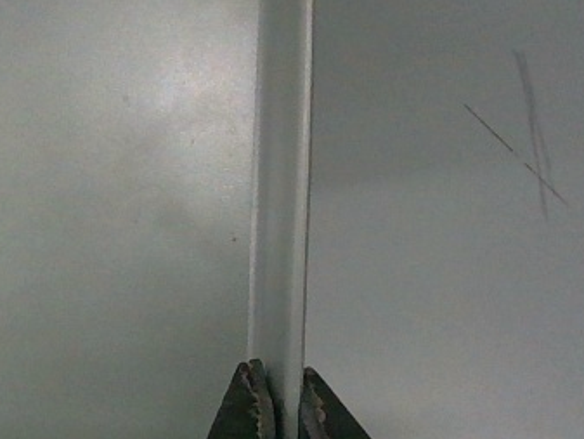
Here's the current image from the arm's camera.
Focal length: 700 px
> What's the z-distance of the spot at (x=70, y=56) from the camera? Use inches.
It's about 4.6 in away.
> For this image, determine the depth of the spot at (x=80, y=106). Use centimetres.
Its depth is about 11.5 cm.
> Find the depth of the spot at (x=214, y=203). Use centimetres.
The depth is 11.2 cm.
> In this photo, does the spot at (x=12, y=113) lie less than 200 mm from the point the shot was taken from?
Yes
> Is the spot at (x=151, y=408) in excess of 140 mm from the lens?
No
